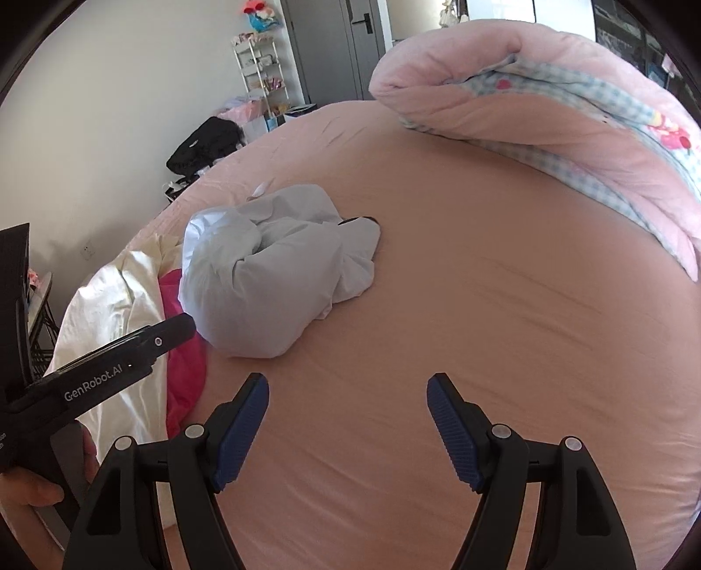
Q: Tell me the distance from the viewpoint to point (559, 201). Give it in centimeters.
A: I'd estimate 35.9 cm.
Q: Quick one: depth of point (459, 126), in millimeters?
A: Close to 403 mm.
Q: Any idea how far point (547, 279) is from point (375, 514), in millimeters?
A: Roughly 313 mm in a straight line.
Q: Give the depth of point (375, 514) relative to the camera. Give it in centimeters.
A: Looks like 16.1 cm.
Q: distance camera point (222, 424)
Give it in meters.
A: Roughly 0.073 m from the viewpoint.
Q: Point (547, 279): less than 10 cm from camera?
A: No.
